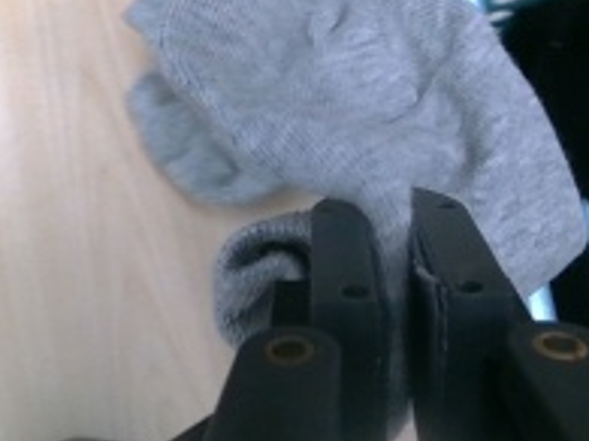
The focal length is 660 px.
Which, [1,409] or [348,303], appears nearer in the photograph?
[348,303]

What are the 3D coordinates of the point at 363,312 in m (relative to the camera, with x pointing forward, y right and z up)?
(0.078, 0.008, -0.011)

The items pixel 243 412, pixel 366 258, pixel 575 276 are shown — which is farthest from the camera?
pixel 575 276

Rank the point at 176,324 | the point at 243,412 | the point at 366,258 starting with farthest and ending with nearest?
1. the point at 176,324
2. the point at 366,258
3. the point at 243,412

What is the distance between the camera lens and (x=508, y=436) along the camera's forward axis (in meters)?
0.074

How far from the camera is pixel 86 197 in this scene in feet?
0.870

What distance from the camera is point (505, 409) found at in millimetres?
74

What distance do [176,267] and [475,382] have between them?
196mm

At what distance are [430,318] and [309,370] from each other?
0.021 metres

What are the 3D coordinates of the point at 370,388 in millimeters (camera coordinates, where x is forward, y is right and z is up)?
(78, 9, -20)

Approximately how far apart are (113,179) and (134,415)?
3.66 inches

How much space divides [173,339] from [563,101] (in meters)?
0.174

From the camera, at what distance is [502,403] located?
74 mm

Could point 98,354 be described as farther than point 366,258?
Yes

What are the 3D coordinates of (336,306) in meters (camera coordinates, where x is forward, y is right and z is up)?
(0.078, 0.005, -0.010)

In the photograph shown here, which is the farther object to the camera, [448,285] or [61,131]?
[61,131]

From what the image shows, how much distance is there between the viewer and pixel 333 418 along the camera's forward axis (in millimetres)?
61

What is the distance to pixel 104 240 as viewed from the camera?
264 mm

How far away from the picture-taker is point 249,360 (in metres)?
0.069

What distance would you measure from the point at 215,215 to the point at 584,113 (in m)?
0.146

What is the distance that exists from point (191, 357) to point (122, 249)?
0.167 ft

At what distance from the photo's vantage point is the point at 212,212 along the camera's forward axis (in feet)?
0.856

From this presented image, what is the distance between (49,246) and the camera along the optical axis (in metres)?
0.266
